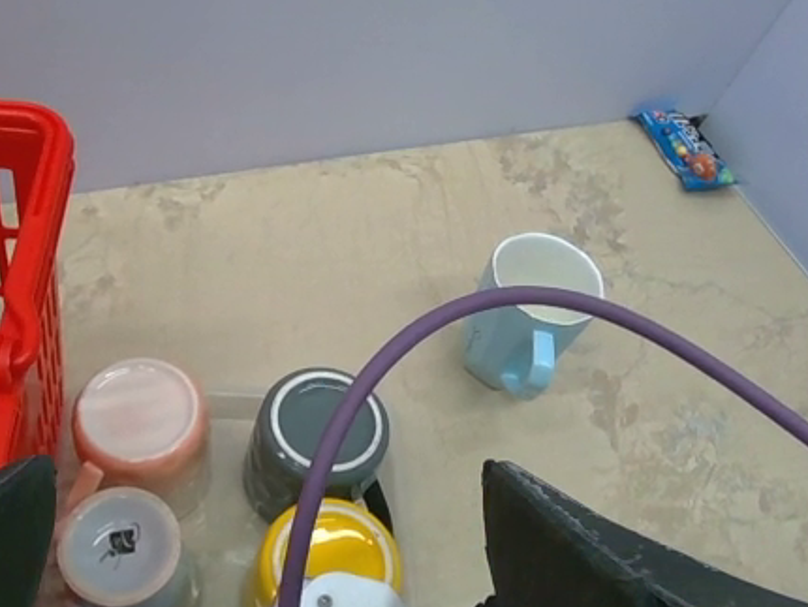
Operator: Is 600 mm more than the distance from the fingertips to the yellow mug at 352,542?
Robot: Yes
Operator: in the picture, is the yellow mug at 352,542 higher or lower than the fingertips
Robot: Lower
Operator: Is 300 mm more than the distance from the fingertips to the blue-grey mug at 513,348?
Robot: No
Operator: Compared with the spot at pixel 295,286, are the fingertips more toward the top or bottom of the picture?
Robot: Bottom
